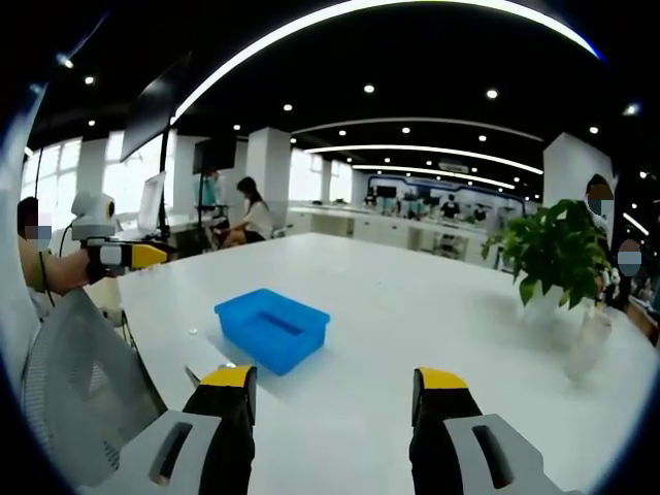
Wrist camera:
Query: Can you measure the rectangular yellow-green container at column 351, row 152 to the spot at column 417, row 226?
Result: not visible
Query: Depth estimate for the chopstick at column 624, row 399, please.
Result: not visible
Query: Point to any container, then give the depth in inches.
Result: column 271, row 328, 14.8 inches
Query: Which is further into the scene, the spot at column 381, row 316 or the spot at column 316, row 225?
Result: the spot at column 316, row 225
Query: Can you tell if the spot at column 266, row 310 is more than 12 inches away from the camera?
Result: yes
